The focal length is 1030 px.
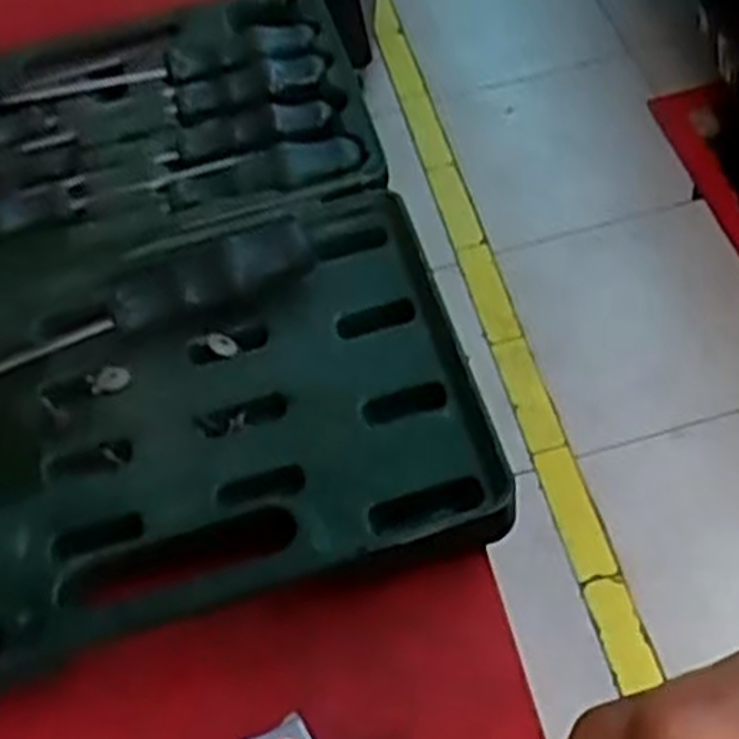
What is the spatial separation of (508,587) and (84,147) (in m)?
1.213

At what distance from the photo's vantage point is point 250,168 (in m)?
0.561

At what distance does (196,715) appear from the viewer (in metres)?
0.389

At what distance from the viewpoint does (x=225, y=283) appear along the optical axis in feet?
1.631

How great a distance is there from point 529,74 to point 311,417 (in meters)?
2.543

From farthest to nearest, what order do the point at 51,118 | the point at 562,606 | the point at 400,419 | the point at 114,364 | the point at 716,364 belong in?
the point at 716,364
the point at 562,606
the point at 51,118
the point at 114,364
the point at 400,419

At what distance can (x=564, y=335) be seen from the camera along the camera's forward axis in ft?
6.947

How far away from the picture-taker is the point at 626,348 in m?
2.058

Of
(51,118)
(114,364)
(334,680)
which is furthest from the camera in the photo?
(51,118)

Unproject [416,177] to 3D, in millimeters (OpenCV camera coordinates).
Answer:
(113, -419, 2424)

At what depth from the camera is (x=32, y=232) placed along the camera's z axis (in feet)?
1.861

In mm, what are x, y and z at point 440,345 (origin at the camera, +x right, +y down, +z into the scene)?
(32, -10, 466)

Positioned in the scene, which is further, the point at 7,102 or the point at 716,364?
the point at 716,364

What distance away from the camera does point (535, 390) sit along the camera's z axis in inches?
80.35

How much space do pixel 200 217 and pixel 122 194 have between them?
0.192 feet

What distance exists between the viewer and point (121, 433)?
477 millimetres

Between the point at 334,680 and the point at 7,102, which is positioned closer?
the point at 334,680

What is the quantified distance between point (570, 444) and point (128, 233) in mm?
1476

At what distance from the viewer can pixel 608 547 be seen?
5.744ft

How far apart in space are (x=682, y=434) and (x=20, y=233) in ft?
5.132

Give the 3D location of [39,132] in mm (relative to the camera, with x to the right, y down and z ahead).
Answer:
(-175, -123, 631)

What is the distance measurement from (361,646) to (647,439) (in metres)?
1.603
